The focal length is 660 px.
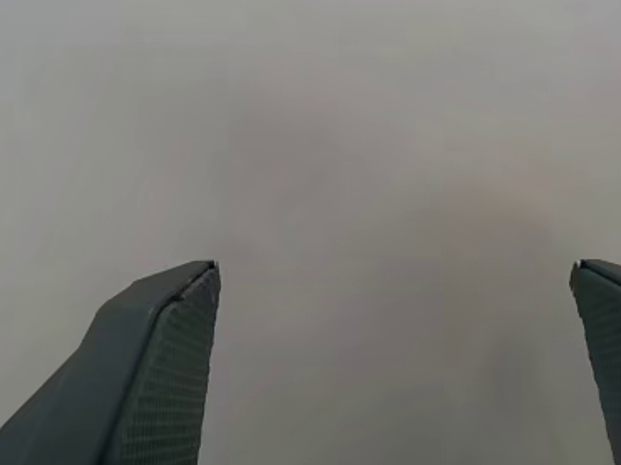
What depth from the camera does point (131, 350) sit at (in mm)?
69

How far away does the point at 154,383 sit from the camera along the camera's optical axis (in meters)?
0.070

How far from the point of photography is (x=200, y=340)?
0.086m

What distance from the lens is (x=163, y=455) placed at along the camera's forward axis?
0.234 ft

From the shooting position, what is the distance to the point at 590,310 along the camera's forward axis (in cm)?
9.1

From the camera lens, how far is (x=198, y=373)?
84 mm

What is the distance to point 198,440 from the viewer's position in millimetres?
79

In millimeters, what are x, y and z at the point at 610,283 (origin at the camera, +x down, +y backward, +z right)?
(7, -87, 40)

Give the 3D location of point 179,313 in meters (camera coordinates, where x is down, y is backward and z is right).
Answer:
(0.010, -0.079, -0.015)

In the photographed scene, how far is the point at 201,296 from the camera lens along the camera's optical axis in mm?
88

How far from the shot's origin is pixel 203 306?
0.088 metres
